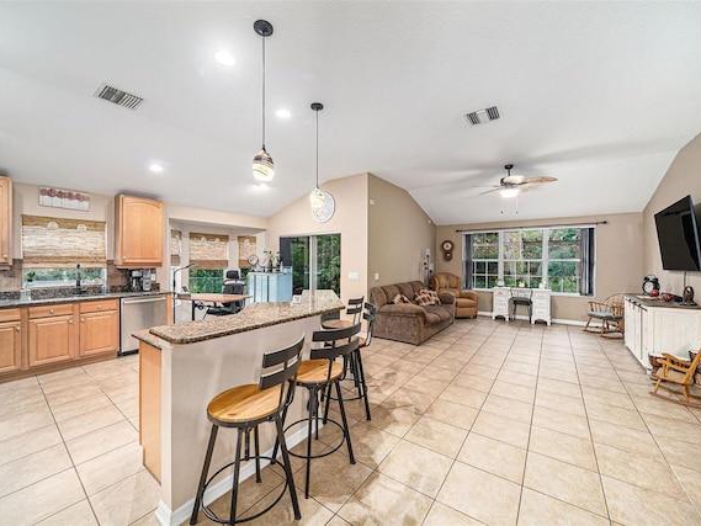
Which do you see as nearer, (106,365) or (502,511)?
(502,511)

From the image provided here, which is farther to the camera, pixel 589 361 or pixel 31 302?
pixel 589 361

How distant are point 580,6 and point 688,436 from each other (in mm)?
3392

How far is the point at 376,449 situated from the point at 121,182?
4866 millimetres

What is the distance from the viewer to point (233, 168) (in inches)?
173

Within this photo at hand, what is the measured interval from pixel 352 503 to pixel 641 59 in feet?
12.8

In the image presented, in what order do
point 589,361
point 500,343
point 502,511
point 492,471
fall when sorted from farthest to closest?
point 500,343 → point 589,361 → point 492,471 → point 502,511

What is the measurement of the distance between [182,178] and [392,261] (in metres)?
3.97

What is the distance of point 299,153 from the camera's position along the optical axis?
4105mm

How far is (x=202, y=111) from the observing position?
2982 millimetres

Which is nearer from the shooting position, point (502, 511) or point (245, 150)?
point (502, 511)

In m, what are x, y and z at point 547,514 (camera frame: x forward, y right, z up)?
(1.59, 1.14, -1.45)

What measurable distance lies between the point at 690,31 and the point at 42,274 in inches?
285

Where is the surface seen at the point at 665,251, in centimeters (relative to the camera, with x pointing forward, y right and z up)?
(387, 443, 16)

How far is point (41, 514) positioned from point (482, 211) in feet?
25.0

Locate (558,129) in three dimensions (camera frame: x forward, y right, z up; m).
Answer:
(3.35, 2.54, 1.62)

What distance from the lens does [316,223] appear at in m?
5.61

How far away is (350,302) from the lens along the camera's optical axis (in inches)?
128

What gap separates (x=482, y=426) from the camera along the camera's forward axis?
2.43 metres

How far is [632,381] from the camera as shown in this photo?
3335mm

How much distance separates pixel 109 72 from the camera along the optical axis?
237cm

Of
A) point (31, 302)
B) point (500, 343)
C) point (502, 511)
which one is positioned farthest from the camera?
point (500, 343)

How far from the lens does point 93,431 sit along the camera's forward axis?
2.32m
